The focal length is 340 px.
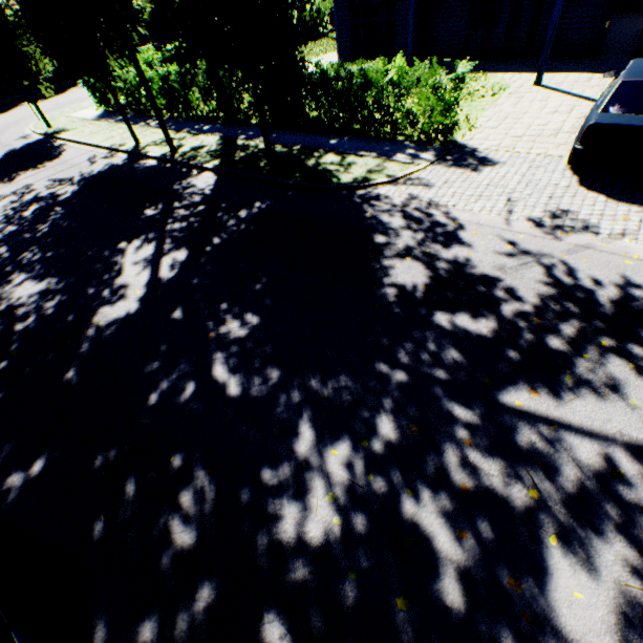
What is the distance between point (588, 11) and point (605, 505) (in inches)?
708

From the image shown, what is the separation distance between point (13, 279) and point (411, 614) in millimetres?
9363

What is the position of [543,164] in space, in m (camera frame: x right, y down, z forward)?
(5.13, -3.63, 7.69)

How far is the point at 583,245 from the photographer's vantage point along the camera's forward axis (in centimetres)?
560

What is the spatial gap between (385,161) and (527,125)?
14.3 ft

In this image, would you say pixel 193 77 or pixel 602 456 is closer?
pixel 602 456

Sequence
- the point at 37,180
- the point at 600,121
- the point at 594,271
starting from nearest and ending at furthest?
1. the point at 594,271
2. the point at 600,121
3. the point at 37,180

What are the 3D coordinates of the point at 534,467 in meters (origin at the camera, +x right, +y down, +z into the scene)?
(2.18, 1.49, 3.44)

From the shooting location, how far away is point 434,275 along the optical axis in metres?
5.60

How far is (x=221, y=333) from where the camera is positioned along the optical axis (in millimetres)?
5362

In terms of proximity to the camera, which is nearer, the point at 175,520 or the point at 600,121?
the point at 175,520

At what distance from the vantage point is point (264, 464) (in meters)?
3.85

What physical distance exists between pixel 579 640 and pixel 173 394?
187 inches

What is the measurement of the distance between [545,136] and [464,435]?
8949mm

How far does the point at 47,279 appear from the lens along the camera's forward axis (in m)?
7.15

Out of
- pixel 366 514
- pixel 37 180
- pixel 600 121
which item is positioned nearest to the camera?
pixel 366 514

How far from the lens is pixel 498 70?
13.5m

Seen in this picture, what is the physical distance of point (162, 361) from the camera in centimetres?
513

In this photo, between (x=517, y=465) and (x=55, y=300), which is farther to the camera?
(x=55, y=300)

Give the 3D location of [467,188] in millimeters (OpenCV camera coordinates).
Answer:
(3221, -2935, 7359)

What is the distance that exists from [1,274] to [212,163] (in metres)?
6.10

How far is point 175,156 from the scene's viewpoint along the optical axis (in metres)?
11.2

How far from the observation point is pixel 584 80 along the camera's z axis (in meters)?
11.3
